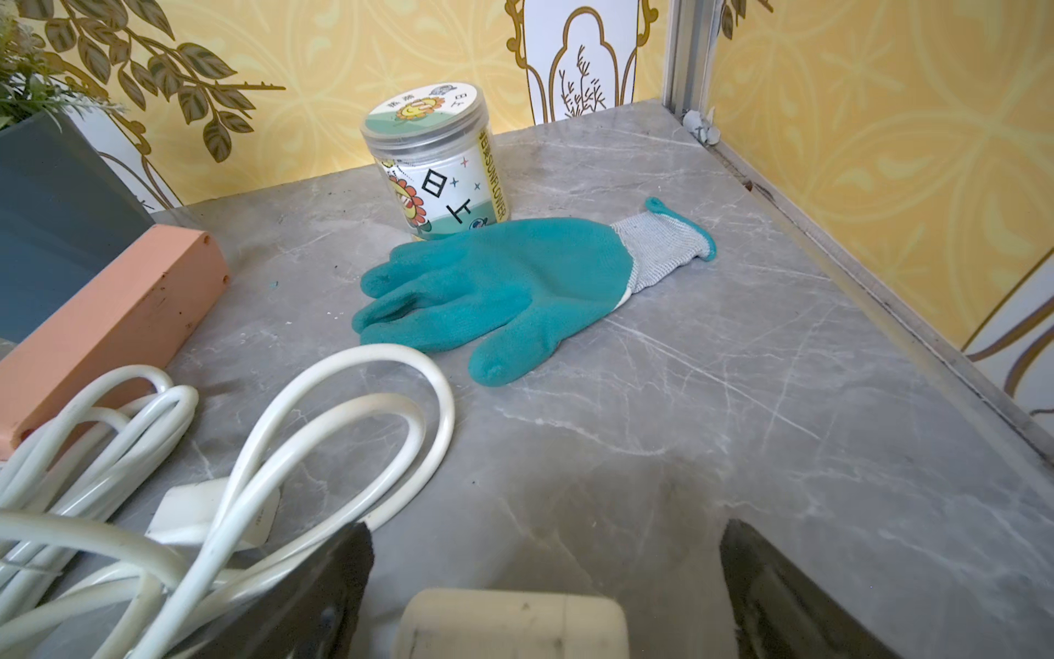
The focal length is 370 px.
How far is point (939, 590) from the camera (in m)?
0.127
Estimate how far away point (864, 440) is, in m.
0.161
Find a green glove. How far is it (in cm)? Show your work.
Location: (512, 284)
Edge pixels: (359, 335), (715, 256)
Span in pixels = √((715 - 359)² + (335 - 256)²) = 365 px
Physical span ≈ 22.5 cm
Depth = focal length × physical span / span in pixels = 370 × 22.5 / 365 = 22.8 cm
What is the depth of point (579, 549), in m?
0.150
